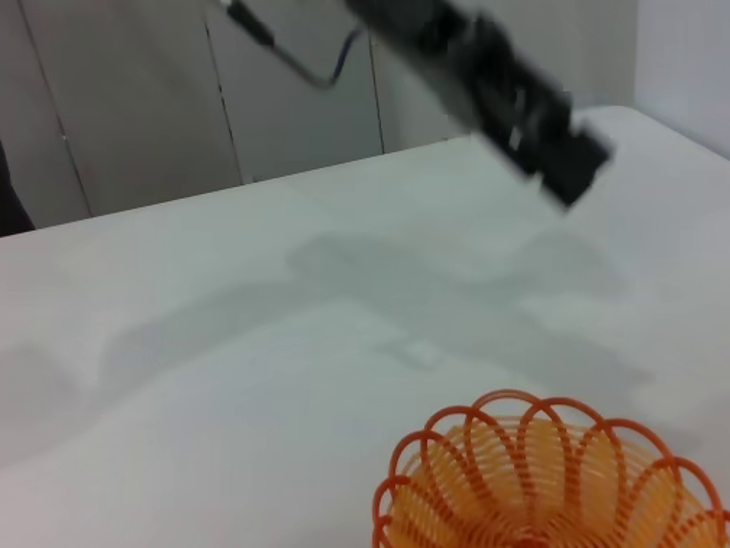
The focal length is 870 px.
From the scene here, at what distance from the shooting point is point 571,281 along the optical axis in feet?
1.965

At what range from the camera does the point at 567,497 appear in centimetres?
37.8

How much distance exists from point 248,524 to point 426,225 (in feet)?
1.054

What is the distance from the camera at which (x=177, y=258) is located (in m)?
0.675

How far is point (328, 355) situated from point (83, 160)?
1.513 metres

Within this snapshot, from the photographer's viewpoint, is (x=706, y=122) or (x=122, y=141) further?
(x=122, y=141)

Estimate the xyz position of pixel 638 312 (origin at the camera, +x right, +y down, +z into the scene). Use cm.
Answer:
(17.6, 2.5, 56.1)

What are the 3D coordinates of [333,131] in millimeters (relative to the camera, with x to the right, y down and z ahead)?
(-68, -312, 1931)

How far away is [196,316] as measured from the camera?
0.600 metres

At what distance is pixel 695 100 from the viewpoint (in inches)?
30.68

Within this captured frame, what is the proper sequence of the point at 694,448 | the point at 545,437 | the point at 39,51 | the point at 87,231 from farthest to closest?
the point at 39,51
the point at 87,231
the point at 694,448
the point at 545,437

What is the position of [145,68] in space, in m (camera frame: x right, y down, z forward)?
(-0.442, -0.413, 1.809)

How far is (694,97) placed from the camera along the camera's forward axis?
30.66 inches

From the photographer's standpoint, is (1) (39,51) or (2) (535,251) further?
(1) (39,51)

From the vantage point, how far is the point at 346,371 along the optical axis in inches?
20.92

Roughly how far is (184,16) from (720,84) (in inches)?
49.35

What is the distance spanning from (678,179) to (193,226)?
0.399m

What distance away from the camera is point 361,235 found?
683mm

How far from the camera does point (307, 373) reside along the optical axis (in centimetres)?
53.3

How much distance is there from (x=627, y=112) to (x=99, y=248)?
510 millimetres

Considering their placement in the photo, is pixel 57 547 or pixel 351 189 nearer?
pixel 57 547

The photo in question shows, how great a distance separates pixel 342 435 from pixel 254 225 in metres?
0.276

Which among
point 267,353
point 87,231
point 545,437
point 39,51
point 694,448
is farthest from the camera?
point 39,51
